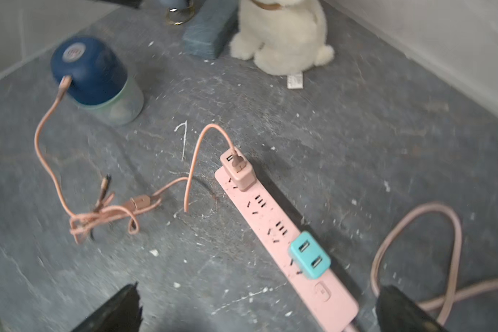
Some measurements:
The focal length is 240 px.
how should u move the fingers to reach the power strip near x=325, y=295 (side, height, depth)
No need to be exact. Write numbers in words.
right by three inches; down by six inches; forward by five inches
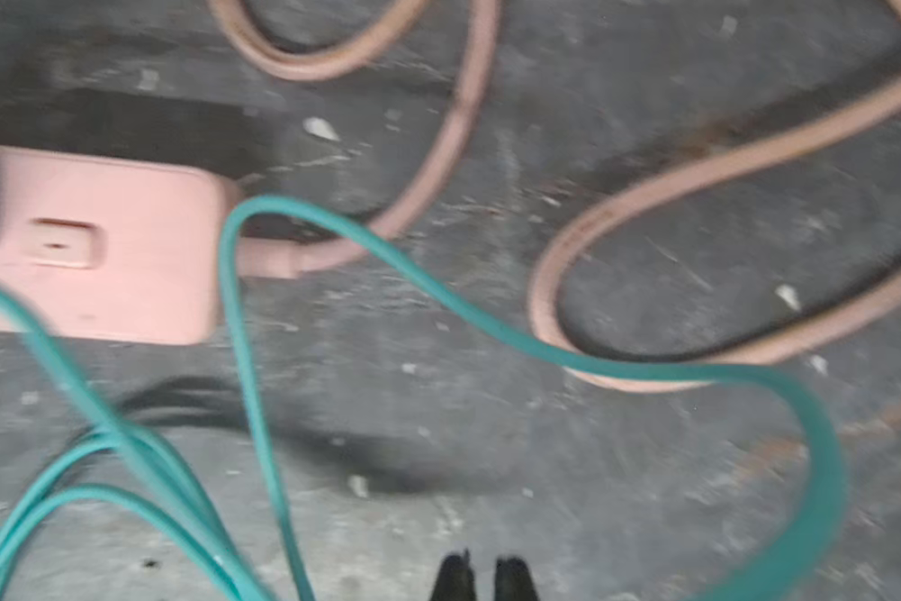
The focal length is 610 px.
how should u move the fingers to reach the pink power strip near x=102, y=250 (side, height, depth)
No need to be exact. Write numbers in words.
left by four inches; up by one inch; forward by three inches
